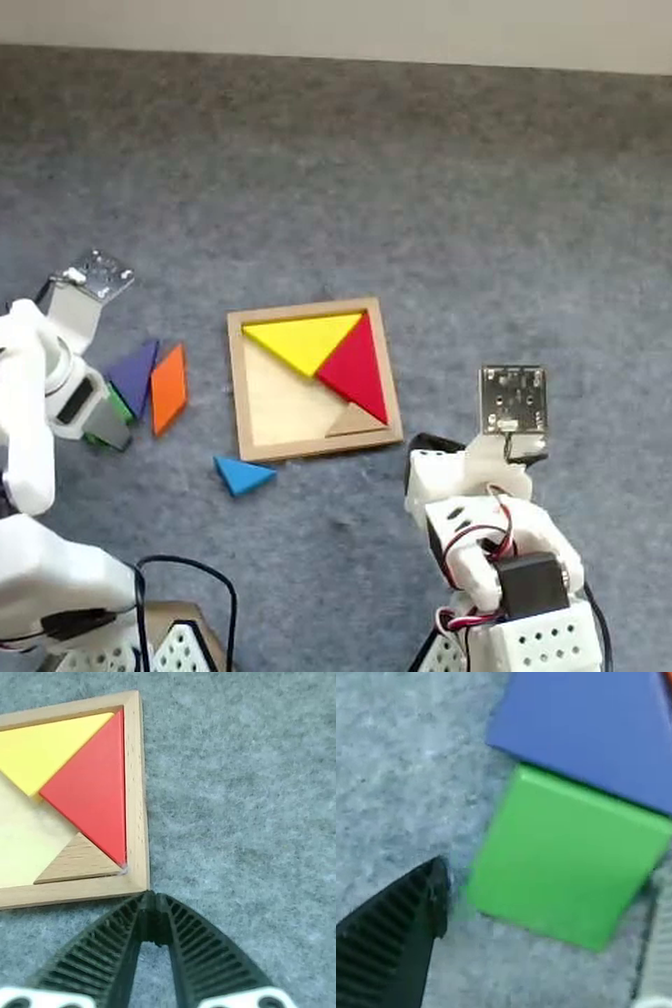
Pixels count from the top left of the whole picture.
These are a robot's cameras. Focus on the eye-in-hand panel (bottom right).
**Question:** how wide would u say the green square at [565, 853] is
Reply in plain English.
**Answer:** The estimated width of the green square at [565, 853] is 33mm.

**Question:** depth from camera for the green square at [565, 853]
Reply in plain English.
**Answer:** Relative to the camera, the green square at [565, 853] sits at a depth of 100mm.

